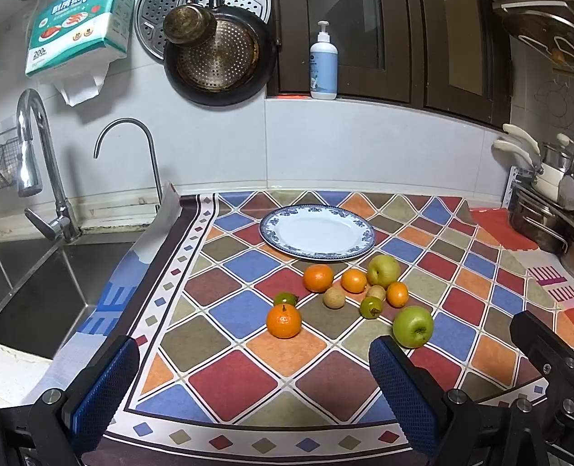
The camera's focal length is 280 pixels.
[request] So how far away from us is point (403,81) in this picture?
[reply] 59.3 cm.
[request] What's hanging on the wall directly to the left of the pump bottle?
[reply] a dark frying pan
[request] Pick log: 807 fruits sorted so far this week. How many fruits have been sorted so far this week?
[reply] 807 fruits
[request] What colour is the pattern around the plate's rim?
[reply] blue
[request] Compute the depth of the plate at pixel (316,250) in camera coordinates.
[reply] 47.6 cm.
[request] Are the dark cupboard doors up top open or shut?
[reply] shut
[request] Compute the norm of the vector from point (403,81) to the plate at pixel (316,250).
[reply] 50.2 cm.
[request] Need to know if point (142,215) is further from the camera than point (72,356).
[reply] Yes.
